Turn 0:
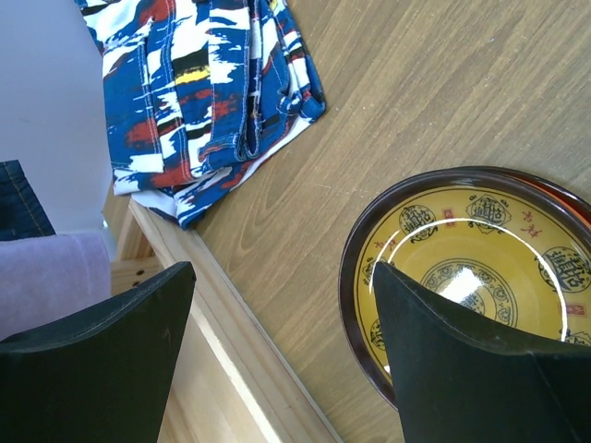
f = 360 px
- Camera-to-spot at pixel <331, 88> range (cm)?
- approximately 28.6 centimeters
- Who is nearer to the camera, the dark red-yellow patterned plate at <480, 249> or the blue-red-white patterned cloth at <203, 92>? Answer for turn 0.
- the dark red-yellow patterned plate
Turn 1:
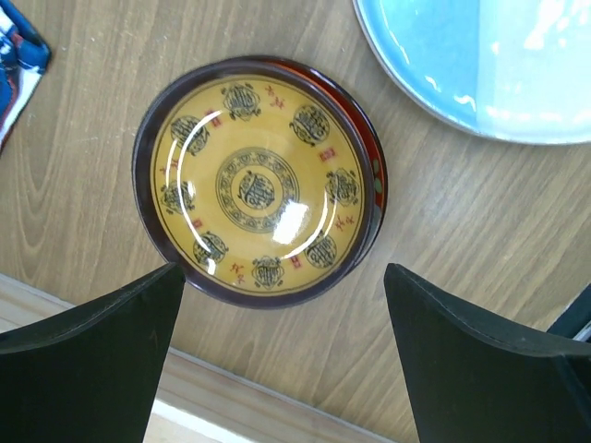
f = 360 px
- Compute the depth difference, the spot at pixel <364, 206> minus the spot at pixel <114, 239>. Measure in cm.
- approximately -8.9 centimeters
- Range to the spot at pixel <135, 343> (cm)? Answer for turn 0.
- approximately 9.8 centimeters
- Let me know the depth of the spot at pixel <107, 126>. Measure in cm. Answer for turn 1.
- approximately 26.1 centimeters
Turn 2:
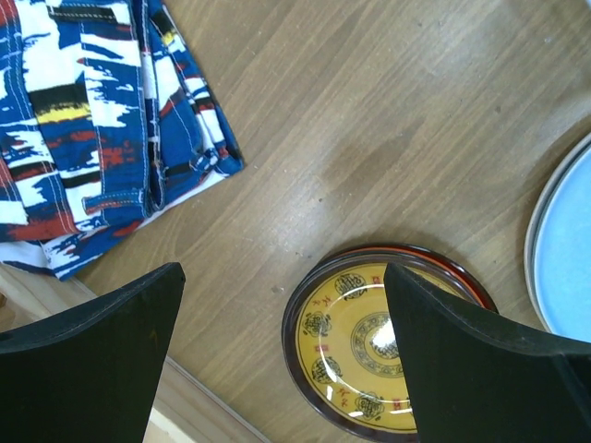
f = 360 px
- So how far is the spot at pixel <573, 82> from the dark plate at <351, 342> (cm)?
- approximately 22.7 centimeters
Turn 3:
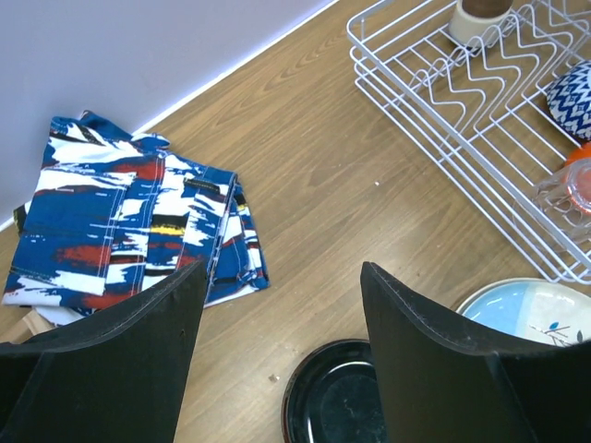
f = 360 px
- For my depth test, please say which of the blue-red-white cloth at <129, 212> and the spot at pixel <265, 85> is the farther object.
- the spot at pixel <265, 85>
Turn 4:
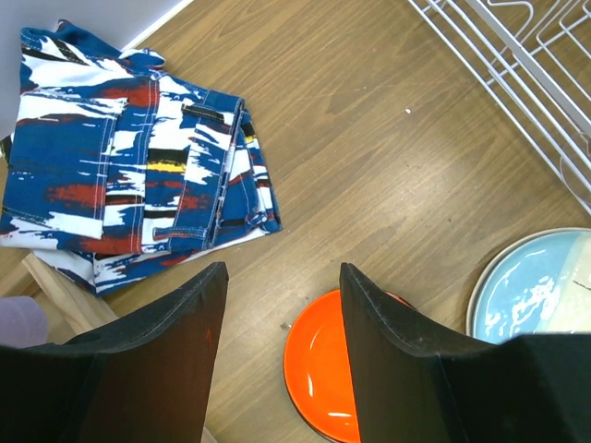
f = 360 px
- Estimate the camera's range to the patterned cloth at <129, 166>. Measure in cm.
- approximately 38.5 centimeters
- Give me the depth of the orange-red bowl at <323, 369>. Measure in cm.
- approximately 36.9 centimeters
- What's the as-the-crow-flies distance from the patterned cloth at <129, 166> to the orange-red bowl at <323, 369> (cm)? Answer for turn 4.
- approximately 29.5 centimeters
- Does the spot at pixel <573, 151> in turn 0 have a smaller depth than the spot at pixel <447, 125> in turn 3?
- yes
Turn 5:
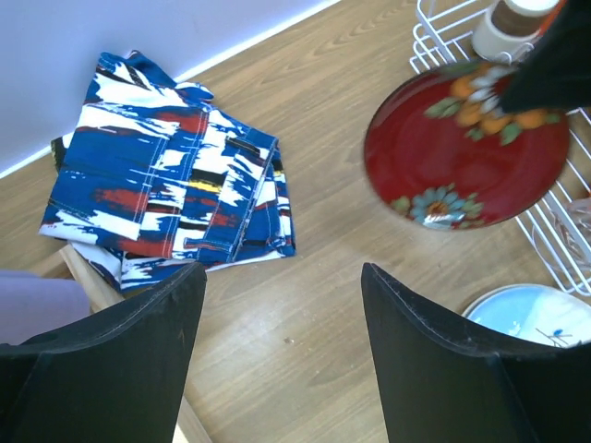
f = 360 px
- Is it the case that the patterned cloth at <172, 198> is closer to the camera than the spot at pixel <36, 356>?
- no
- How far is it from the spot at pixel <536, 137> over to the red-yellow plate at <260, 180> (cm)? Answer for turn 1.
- approximately 15.4 centimeters
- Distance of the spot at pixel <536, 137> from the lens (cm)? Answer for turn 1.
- approximately 18.8 centimeters
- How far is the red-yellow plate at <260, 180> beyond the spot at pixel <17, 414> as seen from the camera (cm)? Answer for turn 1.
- approximately 16.2 centimeters
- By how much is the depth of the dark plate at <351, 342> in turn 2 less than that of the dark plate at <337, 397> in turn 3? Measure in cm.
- 10.5 centimeters
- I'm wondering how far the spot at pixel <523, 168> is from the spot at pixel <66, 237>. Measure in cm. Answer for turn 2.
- approximately 37.7 centimeters
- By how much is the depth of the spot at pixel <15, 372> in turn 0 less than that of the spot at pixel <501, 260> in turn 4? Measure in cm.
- 30.2 centimeters
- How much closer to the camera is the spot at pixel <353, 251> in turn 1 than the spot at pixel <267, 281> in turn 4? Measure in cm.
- 18.9 centimeters
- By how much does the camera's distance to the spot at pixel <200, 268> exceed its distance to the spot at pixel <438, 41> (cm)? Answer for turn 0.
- approximately 16.2 centimeters
